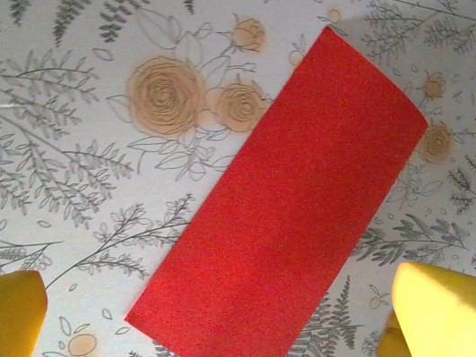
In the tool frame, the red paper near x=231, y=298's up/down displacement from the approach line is 0.083 m down.
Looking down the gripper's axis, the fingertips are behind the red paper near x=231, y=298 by 0.070 m.
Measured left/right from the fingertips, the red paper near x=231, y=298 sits 0.009 m right.
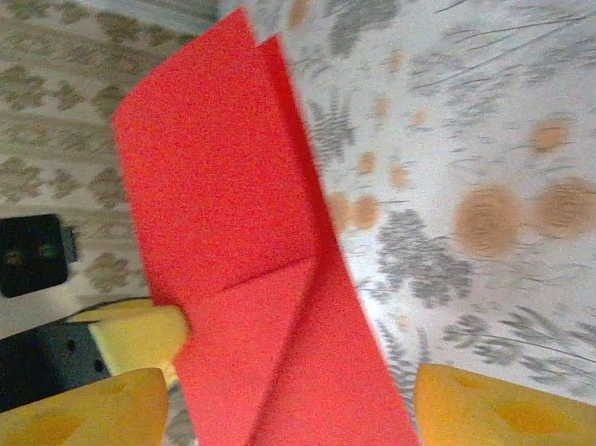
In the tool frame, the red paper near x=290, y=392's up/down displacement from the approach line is 0.050 m down.
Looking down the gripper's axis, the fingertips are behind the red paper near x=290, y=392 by 0.045 m.
